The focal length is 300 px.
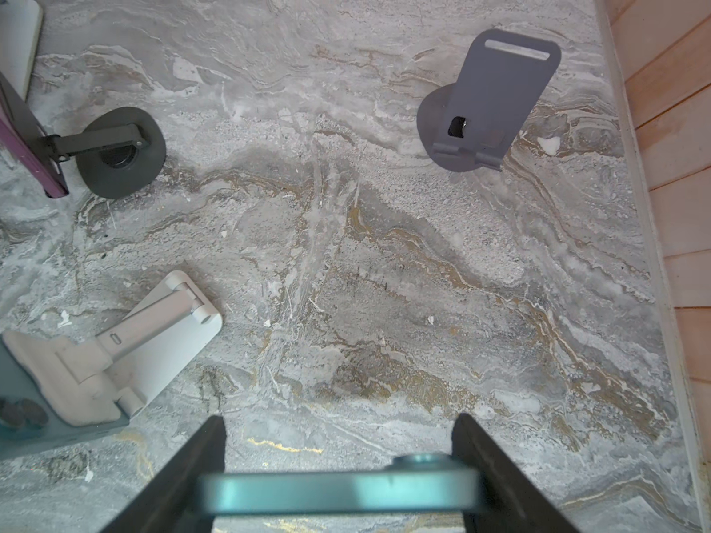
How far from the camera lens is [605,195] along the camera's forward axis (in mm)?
290

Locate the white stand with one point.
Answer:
(152, 336)

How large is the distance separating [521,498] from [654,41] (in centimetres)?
47.1

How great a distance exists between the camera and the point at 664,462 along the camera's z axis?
0.863 feet

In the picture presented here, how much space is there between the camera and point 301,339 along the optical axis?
25.6 centimetres

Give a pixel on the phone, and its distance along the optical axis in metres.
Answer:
[337,491], 0.064 metres

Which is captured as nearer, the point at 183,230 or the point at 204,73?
the point at 183,230

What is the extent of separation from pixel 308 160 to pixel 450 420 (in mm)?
248

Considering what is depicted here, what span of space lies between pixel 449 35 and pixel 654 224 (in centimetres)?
29.1

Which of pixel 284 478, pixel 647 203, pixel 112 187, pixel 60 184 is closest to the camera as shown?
pixel 284 478

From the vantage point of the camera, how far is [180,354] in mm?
243

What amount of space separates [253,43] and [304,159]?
12.7cm

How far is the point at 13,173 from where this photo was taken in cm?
26.0

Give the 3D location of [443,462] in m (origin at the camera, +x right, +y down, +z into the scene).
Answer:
(0.020, 0.043, 0.072)

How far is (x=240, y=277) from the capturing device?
10.22 inches

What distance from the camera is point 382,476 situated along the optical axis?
0.07 m

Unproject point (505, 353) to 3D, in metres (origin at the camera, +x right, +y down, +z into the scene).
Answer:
(0.127, 0.070, 0.266)

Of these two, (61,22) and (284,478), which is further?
(61,22)

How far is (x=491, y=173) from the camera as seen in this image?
0.941 ft
